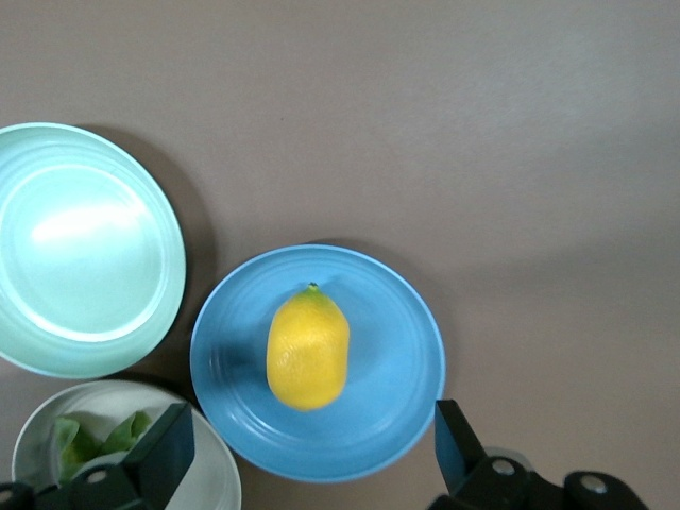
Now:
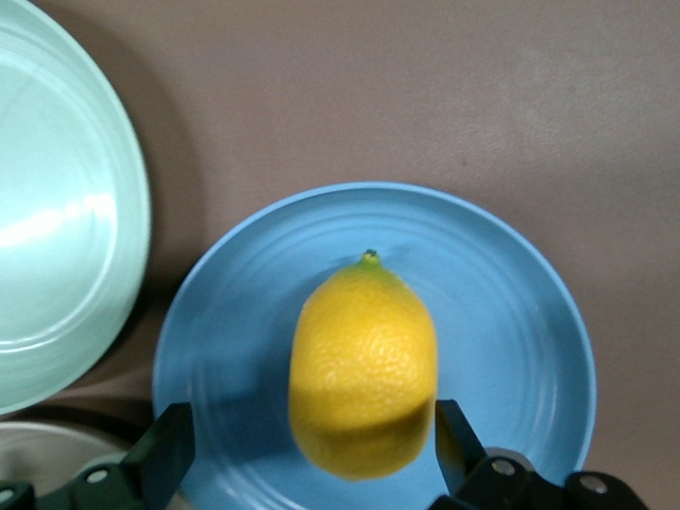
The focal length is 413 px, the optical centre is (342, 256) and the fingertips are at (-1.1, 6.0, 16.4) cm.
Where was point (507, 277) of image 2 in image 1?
[397, 295]
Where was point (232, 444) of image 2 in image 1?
[235, 391]
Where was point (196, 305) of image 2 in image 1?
[212, 313]
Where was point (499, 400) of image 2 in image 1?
[395, 364]
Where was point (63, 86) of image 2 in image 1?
[127, 183]
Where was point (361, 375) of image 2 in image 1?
[302, 354]
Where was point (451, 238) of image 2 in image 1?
[363, 272]
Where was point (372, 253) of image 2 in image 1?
[313, 284]
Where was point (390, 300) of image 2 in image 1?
[319, 313]
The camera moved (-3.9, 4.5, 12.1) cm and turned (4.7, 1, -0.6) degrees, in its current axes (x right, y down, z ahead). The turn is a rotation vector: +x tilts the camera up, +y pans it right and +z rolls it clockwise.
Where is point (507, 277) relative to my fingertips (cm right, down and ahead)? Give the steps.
Match in image 1: (397, 295)
Lens distortion: small
Without the rotation = (397, 295) rotated by (-4.7, -1, 0.6) degrees = (390, 330)
Shift in x = 390 - 507 = -117 px
Pixels from centre = 390 - 342 = 48 px
Depth = (focal length * move right - pixels from centre * move ahead) / shift = (413 * (-3.9) - 48 * 12.1) / (-117) = (-1610.7 - 580.8) / (-117) = -2191.5 / (-117) = 18.7 cm
Right of the camera = (x - centre x) * depth / focal length = (507 - 342) * 18.7 / 413 = 7.5 cm
Down from the camera = (y - centre y) * depth / focal length = (277 - 256) * 18.7 / 413 = 1.0 cm
From the fingertips = (right, down, depth) - fingertips = (7.5, 1.0, 18.7) - (-1.1, 6.0, 16.4) = (8.6, -5.0, 2.3) cm
If I closed now, would that point be between the fingertips? no
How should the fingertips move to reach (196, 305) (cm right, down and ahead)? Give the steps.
Match in image 1: (212, 313)
Lens distortion: small
Without the rotation = (212, 313) rotated by (-4.7, -1, 0.6) degrees = (201, 347)
Shift in y = 347 - 305 = 42 px
Pixels from centre = 347 - 256 = 91 px
Depth = (focal length * move down - pixels from centre * move ahead) / shift = (413 * 4.5 - 91 * 12.1) / 42 = (1858.5 - 1101.1) / 42 = 757.4 / 42 = 18.0 cm
Right of the camera = (x - centre x) * depth / focal length = (196 - 342) * 18.0 / 413 = -6.4 cm
Down from the camera = (y - centre y) * depth / focal length = (305 - 256) * 18.0 / 413 = 2.1 cm
From the fingertips = (right, down, depth) - fingertips = (-6.4, 2.1, 18.0) - (-1.1, 6.0, 16.4) = (-5.3, -3.9, 1.6) cm
If I closed now, would that point be between the fingertips? no
